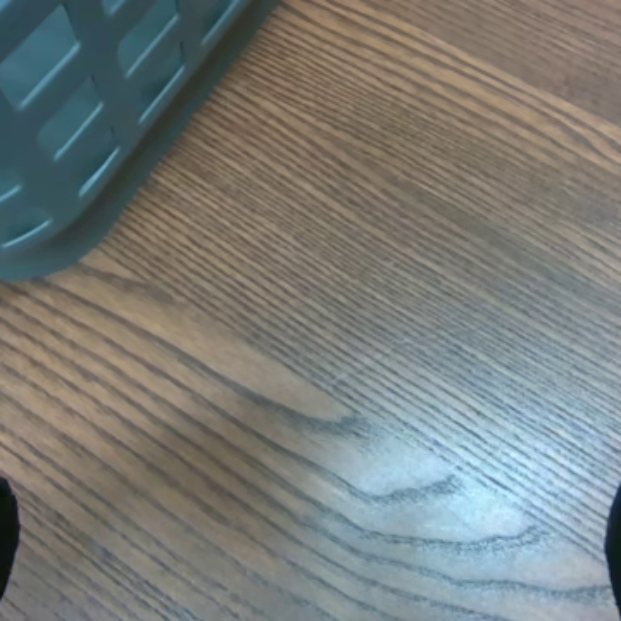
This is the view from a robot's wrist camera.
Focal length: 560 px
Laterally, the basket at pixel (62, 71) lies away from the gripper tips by 54 millimetres to the left.
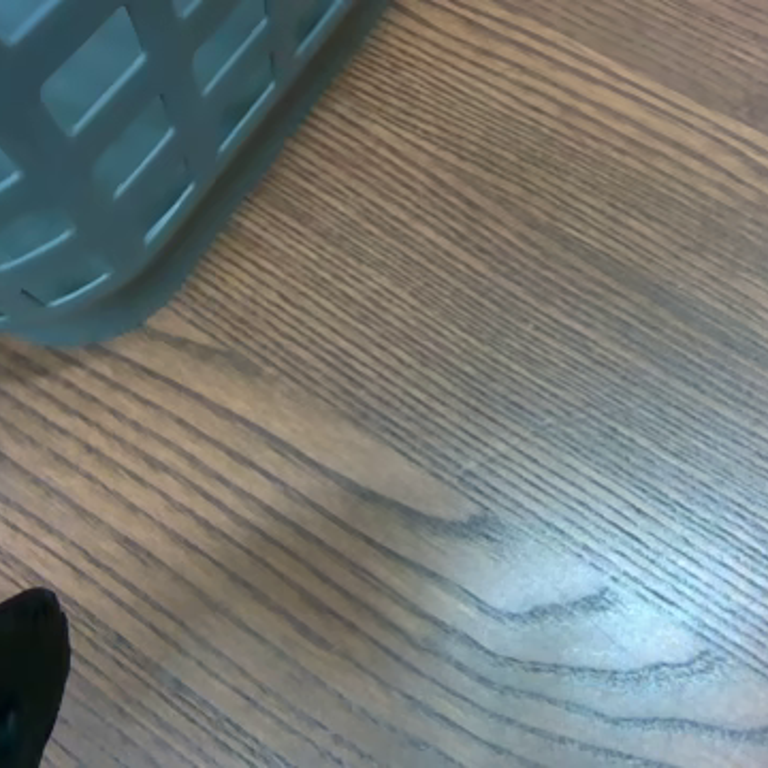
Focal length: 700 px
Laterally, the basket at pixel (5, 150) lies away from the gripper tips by 68 millimetres to the left.
